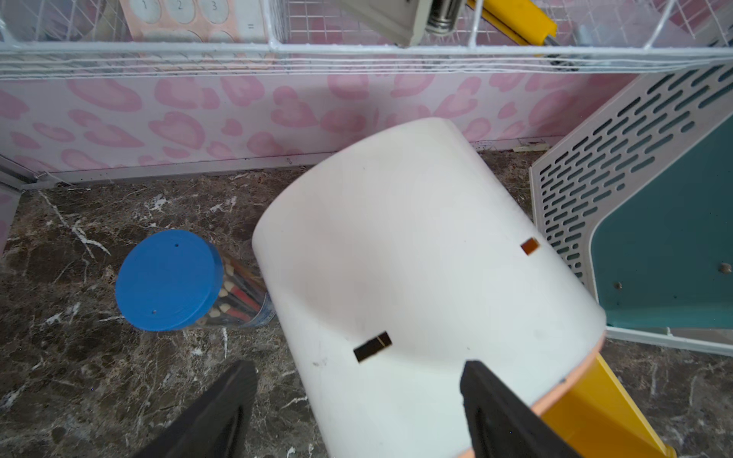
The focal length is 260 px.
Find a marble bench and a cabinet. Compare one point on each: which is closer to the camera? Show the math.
Marble bench: pixel (79, 376), depth ≈ 33.7 cm
Cabinet: pixel (417, 246), depth ≈ 15.4 cm
Comparison: 15.4 < 33.7
Closer to the camera: cabinet
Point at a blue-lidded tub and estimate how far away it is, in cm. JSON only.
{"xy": [168, 279], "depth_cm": 18.3}
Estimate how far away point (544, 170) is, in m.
0.43
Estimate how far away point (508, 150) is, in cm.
48.4
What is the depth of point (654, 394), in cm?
36.1
